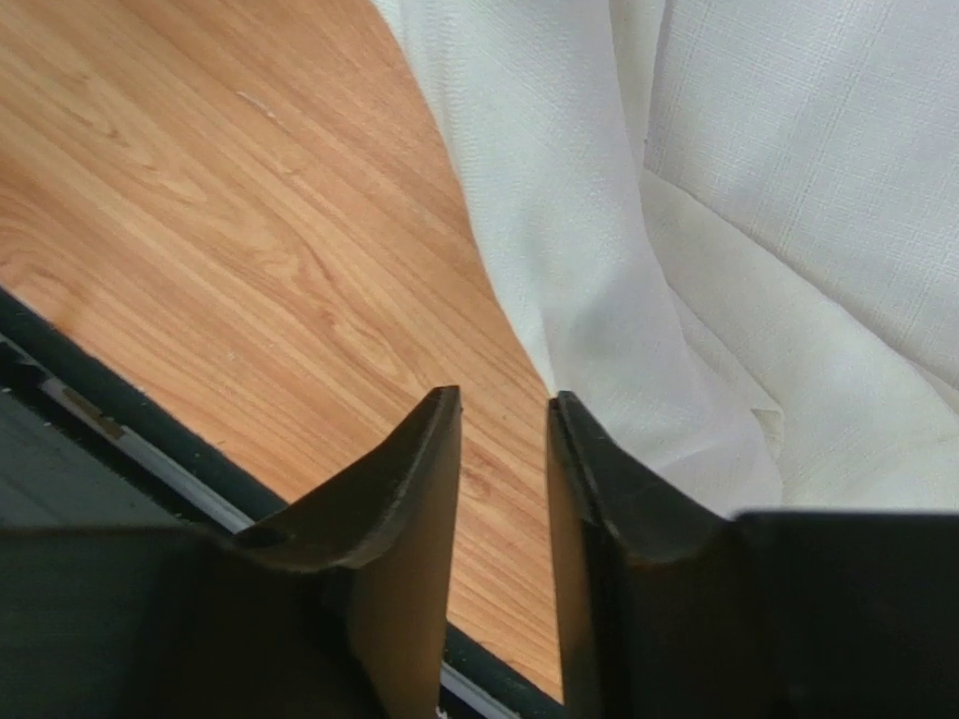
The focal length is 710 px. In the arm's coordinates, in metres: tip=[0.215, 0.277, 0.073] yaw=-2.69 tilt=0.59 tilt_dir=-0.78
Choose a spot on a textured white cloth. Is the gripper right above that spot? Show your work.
Textured white cloth: at (828, 150)
Where the gripper would land: (523, 360)
Gap right in the image ≈ 0.070 m
Gap up in the image ≈ 0.048 m
Image right, in the arm's axes = (cos(yaw), sin(yaw)) = (cos(-2.69), sin(-2.69)) = (-0.900, -0.436)
Image up, in the arm's axes = (-sin(yaw), cos(yaw)) = (0.436, -0.900)
Move = gap right × image right + gap up × image up = 0.070 × (-0.900, -0.436) + 0.048 × (0.436, -0.900) = (-0.042, -0.074) m
Target = tip + move = (0.215, 0.277) + (-0.042, -0.074) = (0.173, 0.203) m
Distance to move = √((-0.042)² + (-0.074)²) = 0.085 m
Lined up (within 0.02 m)? 0.085 ≥ 0.02, so no
